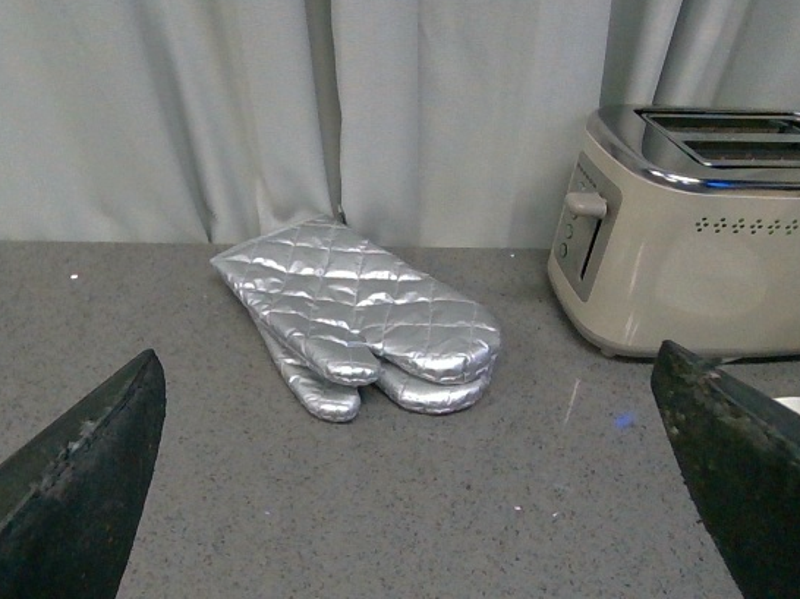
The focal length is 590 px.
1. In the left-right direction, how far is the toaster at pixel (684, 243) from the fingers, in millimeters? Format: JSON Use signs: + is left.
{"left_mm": -251}
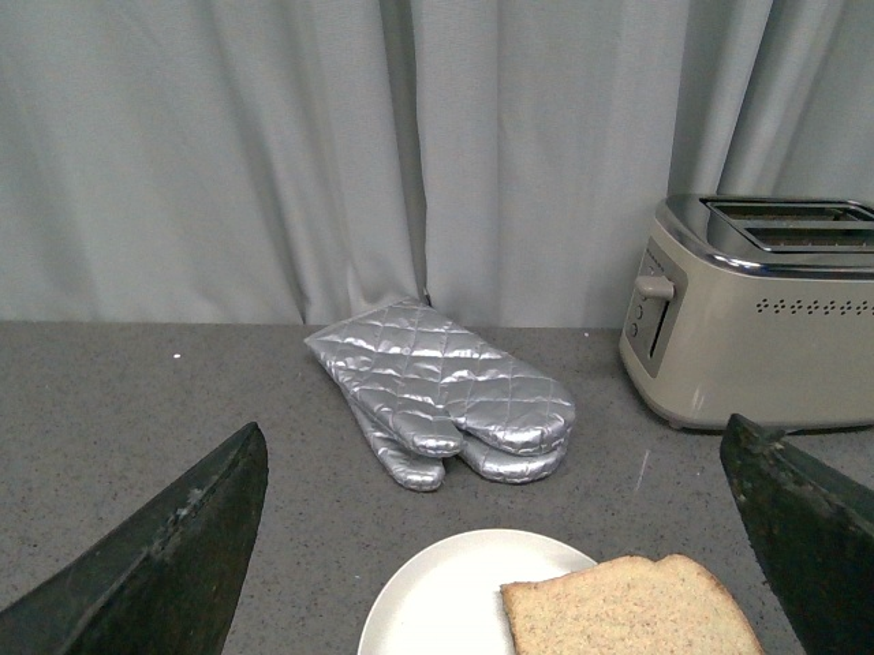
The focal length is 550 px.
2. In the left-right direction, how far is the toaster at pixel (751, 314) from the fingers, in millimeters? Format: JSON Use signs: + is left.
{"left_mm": -247}
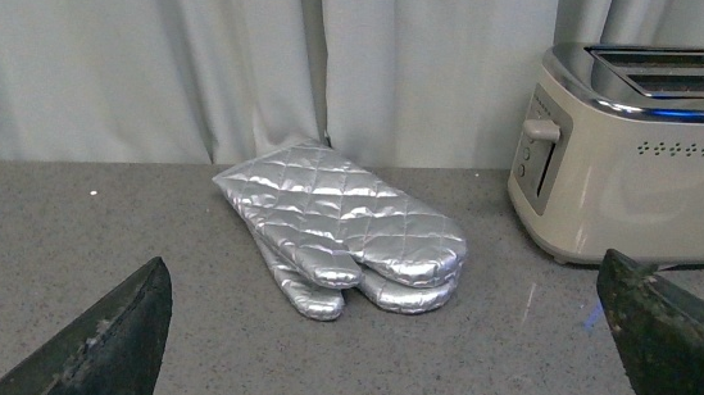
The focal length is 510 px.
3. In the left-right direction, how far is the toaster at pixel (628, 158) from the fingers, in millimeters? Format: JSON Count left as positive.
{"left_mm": -250}
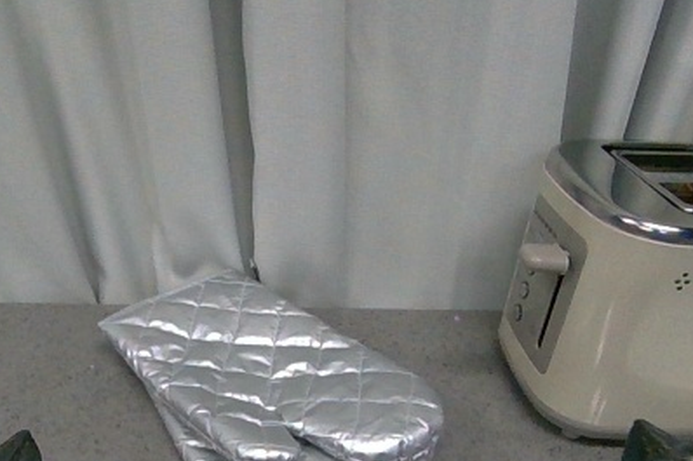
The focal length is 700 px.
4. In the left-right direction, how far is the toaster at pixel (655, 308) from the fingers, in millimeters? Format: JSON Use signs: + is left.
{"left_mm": -249}
